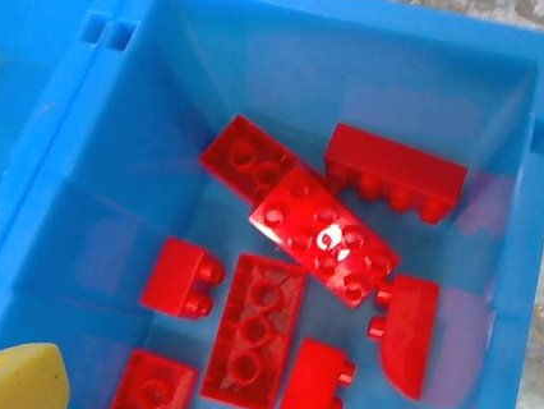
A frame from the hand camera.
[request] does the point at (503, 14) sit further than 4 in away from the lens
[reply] Yes.
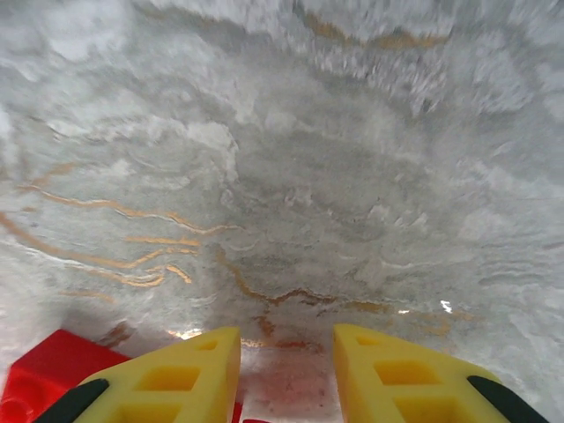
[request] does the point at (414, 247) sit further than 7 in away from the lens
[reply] No.
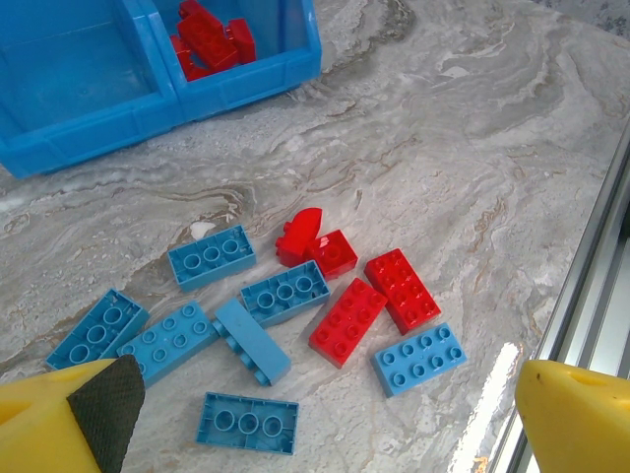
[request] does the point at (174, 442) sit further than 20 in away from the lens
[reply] No.
